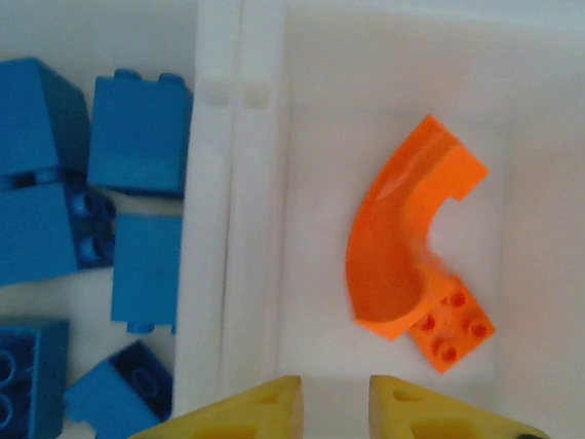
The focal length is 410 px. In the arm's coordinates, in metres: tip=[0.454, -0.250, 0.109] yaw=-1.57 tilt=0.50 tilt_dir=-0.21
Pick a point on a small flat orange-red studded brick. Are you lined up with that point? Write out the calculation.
Small flat orange-red studded brick: at (457, 329)
Spot straight below the gripper: (313, 335)
Offset right in the picture ≈ 0.061 m
Offset up in the picture ≈ 0.002 m
Picture right, in the arm's axes = (cos(yaw), sin(yaw)) = (cos(-1.57), sin(-1.57)) = (0.001, -1.000)
Picture up, in the arm's axes = (-sin(yaw), cos(yaw)) = (1.000, 0.001)
Move = offset right × picture right + offset up × picture up = 0.061 × (0.001, -1.000) + 0.002 × (1.000, 0.001) = (0.002, -0.061) m
Goal = tip + move = (0.454, -0.250) + (0.002, -0.061) = (0.456, -0.311) m
Distance to move = √(0.002² + (-0.061)²) = 0.061 m
Lined up (within 0.02 m)? 0.061 ≥ 0.02, so no
